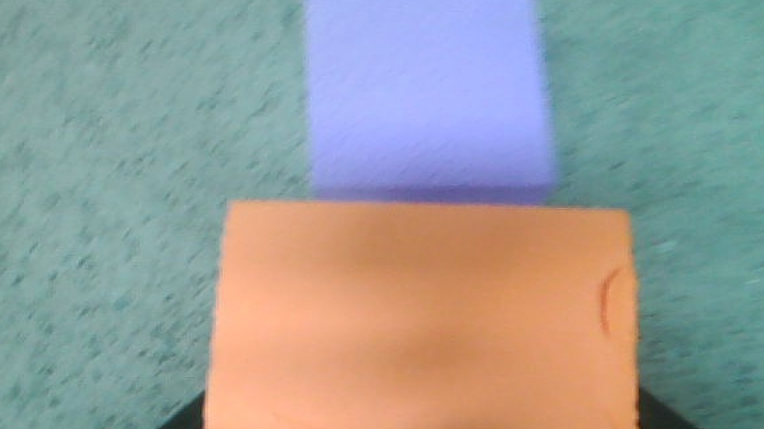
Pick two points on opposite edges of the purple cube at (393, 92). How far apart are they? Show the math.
True size ≈ 6.1 cm
Edge pixels: (307, 92), (547, 92)
Size in pixels = 547 − 307 = 240 px
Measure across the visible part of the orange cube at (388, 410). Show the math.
True size ≈ 5.8 cm
Edge pixels: (204, 410), (638, 410)
Size in pixels = 638 − 204 = 434 px
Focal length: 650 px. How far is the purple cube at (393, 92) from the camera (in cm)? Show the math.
Depth = focal length × true size ÷ size in pixels = 650 × 6.1 ÷ 240 = 16.5 cm
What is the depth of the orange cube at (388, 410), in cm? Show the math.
Depth = focal length × true size ÷ size in pixels = 650 × 5.8 ÷ 434 = 8.7 cm
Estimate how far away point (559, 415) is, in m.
0.088
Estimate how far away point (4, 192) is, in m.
0.217
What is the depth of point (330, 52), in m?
0.169
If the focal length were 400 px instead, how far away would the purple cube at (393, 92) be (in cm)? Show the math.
Depth = focal length × true size ÷ size in pixels = 400 × 6.1 ÷ 240 = 10.2 cm
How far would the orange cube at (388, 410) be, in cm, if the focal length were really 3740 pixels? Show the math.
Depth = focal length × true size ÷ size in pixels = 3740 × 5.8 ÷ 434 = 50.0 cm
